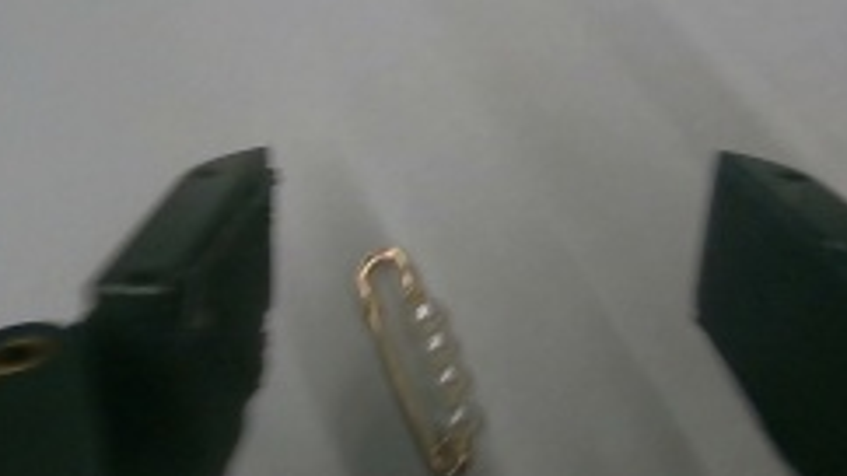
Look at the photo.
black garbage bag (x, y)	Not in view.
